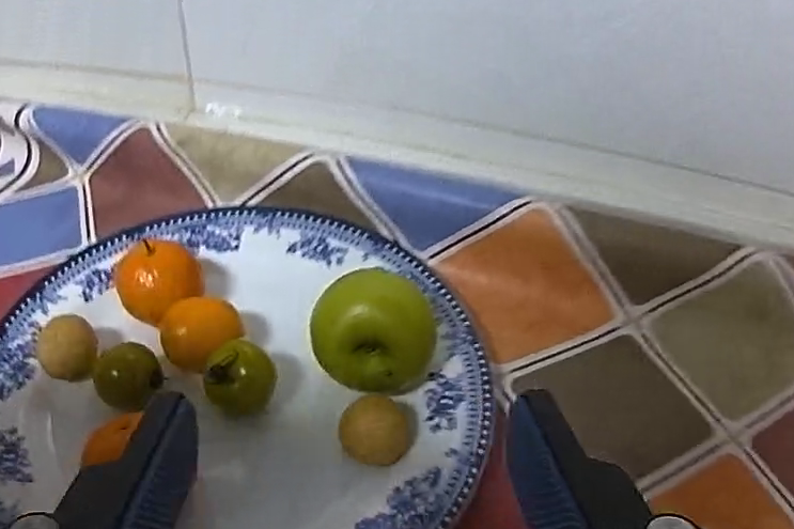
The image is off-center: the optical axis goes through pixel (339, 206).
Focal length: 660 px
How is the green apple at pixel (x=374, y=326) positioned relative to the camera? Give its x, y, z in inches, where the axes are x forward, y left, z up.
(9.4, -0.3, -1.5)
